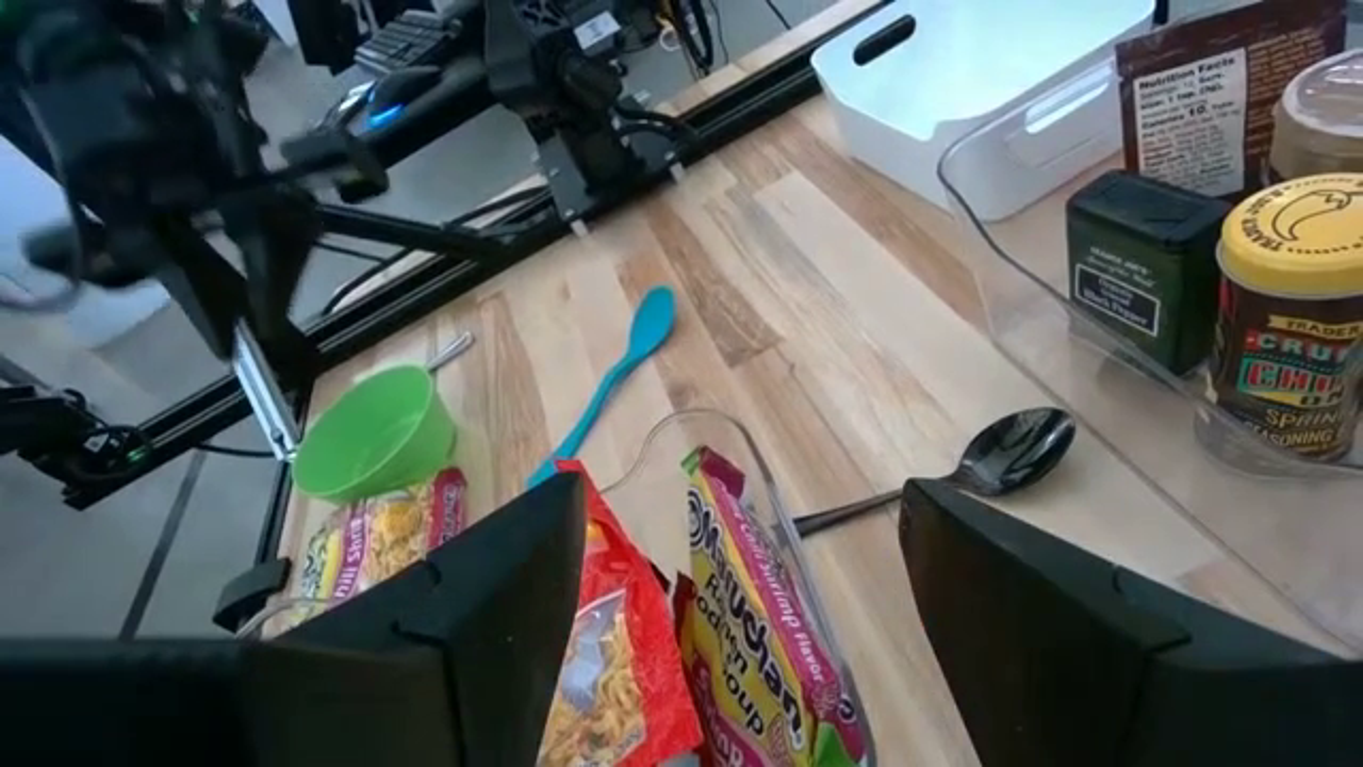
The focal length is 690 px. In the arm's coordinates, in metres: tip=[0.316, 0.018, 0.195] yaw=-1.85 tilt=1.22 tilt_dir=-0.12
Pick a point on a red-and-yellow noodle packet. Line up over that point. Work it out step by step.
Red-and-yellow noodle packet: pixel (622, 712)
Going straight down, the gripper lands: below the image
Error right in the image ≈ -0.065 m
Error up in the image ≈ 0.007 m
Image right, in the arm's axes = (cos(yaw), sin(yaw)) = (cos(-1.85), sin(-1.85)) = (-0.276, -0.961)
Image up, in the arm's axes = (-sin(yaw), cos(yaw)) = (0.961, -0.276)
Move = error right × image right + error up × image up = -0.065 × (-0.276, -0.961) + 0.007 × (0.961, -0.276) = (0.025, 0.061) m
New position = tip + move = (0.316, 0.018) + (0.025, 0.061) = (0.341, 0.079) m
Distance to move = √(0.025² + 0.061²) = 0.066 m
Lined up before the move (within 0.02 m)? 0.066 ≥ 0.02, so no
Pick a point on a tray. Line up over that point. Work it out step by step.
Tray: pixel (1270, 501)
Going straight down, the gripper lands: below the image
Error right in the image ≈ 0.151 m
Error up in the image ≈ 0.102 m
Image right, in the arm's axes = (cos(yaw), sin(yaw)) = (cos(-1.85), sin(-1.85)) = (-0.276, -0.961)
Image up, in the arm's axes = (-sin(yaw), cos(yaw)) = (0.961, -0.276)
Move = error right × image right + error up × image up = 0.151 × (-0.276, -0.961) + 0.102 × (0.961, -0.276) = (0.056, -0.173) m
New position = tip + move = (0.316, 0.018) + (0.056, -0.173) = (0.372, -0.155) m
Distance to move = √(0.056² + (-0.173)²) = 0.182 m
Lined up before the move (within 0.02 m)? 0.182 ≥ 0.02, so no
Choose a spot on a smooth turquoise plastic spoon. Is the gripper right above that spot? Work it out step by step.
Smooth turquoise plastic spoon: pixel (654, 318)
Going straight down, the gripper lands: below the image
Error right in the image ≈ -0.121 m
Error up in the image ≈ 0.346 m
Image right, in the arm's axes = (cos(yaw), sin(yaw)) = (cos(-1.85), sin(-1.85)) = (-0.276, -0.961)
Image up, in the arm's axes = (-sin(yaw), cos(yaw)) = (0.961, -0.276)
Move = error right × image right + error up × image up = -0.121 × (-0.276, -0.961) + 0.346 × (0.961, -0.276) = (0.366, 0.021) m
New position = tip + move = (0.316, 0.018) + (0.366, 0.021) = (0.682, 0.039) m
Distance to move = √(0.366² + 0.021²) = 0.367 m
Lined up (within 0.02 m)? 0.367 ≥ 0.02, so no
